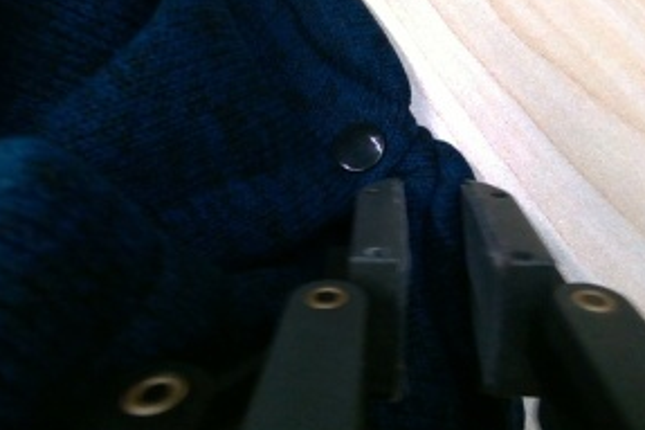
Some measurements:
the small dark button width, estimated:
1.1 centimetres.
